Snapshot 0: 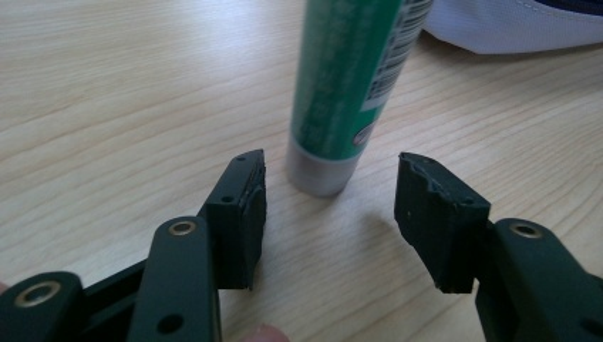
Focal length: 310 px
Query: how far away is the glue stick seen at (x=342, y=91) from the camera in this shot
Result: about 7.1 cm
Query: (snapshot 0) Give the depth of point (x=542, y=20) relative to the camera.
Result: about 12.7 cm
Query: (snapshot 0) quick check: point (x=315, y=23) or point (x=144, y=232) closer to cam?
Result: point (x=315, y=23)
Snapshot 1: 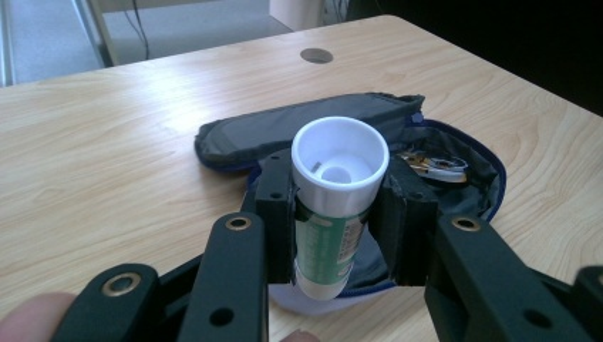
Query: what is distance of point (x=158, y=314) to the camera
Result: about 6.2 cm
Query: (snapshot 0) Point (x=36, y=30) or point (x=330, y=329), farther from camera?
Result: point (x=36, y=30)
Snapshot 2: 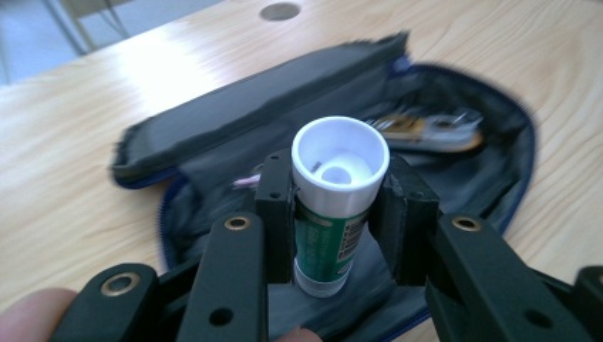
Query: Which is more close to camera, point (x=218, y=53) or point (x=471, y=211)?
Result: point (x=471, y=211)
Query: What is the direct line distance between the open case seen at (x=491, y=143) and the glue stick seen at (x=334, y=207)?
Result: about 16.2 cm
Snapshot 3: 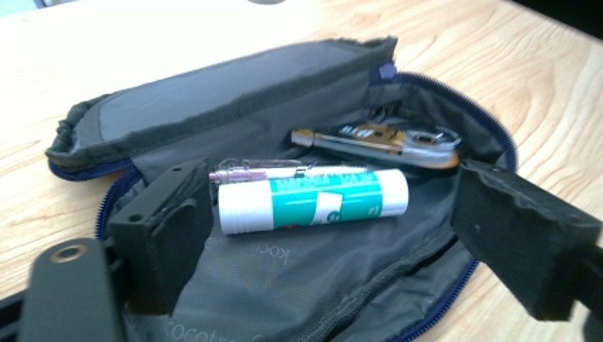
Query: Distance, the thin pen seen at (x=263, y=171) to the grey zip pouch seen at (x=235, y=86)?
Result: about 5.6 cm
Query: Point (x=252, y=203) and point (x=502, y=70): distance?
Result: about 27.4 cm
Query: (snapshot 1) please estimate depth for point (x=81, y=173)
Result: about 26.5 cm
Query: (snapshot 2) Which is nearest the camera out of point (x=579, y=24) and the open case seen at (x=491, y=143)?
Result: the open case seen at (x=491, y=143)
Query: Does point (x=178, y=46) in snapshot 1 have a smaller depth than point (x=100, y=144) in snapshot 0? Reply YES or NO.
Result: NO
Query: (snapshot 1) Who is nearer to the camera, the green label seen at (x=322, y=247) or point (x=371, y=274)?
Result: the green label seen at (x=322, y=247)
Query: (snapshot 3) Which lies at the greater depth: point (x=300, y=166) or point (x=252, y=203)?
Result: point (x=300, y=166)
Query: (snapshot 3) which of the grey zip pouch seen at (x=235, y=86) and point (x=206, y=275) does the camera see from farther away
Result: the grey zip pouch seen at (x=235, y=86)
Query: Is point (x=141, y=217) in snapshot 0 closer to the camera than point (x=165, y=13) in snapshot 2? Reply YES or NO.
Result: YES
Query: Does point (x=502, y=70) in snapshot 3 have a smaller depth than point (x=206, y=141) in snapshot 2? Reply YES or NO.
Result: NO
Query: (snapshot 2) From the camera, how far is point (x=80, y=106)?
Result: about 28.5 cm
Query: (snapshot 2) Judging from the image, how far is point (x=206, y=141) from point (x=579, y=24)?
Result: about 37.2 cm
